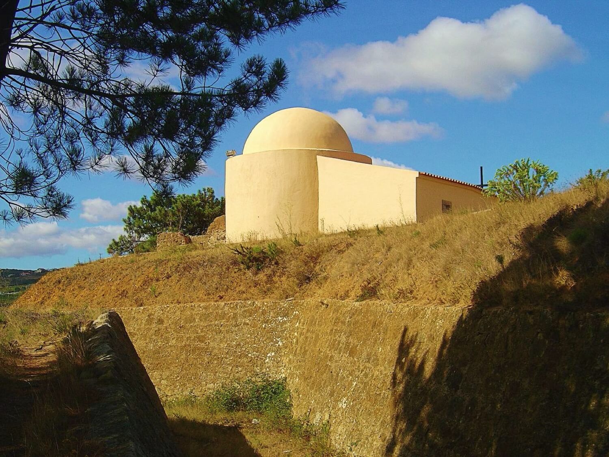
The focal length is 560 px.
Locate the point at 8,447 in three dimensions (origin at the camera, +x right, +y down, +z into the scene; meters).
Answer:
(-2.49, 1.84, 4.73)

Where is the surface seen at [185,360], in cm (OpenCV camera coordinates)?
(-335, 372, 1587)

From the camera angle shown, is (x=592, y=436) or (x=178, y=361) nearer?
(x=592, y=436)

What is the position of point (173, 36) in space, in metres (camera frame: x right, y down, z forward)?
(-1.90, -2.78, 8.17)

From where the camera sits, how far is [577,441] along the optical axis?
19.2ft

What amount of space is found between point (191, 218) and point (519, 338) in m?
36.3

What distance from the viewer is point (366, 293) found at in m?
12.5

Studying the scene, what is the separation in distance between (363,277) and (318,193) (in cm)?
998

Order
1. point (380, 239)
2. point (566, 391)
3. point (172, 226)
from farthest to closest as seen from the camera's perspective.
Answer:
1. point (172, 226)
2. point (380, 239)
3. point (566, 391)

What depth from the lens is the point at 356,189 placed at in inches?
835

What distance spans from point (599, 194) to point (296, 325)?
7.98 metres

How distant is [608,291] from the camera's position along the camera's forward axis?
675 centimetres

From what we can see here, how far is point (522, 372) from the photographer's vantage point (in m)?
6.90

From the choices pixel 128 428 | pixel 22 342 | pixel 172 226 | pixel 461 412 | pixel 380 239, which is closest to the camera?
pixel 128 428

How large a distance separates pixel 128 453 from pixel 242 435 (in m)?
8.40

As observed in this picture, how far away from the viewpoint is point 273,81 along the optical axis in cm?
886

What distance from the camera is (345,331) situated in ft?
39.7

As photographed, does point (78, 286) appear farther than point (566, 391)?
Yes

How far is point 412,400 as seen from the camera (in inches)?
349

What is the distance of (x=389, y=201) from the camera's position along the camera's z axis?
787 inches

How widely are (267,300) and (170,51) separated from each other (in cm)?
878

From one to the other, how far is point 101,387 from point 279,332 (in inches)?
362

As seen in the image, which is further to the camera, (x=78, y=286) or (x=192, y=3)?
(x=78, y=286)
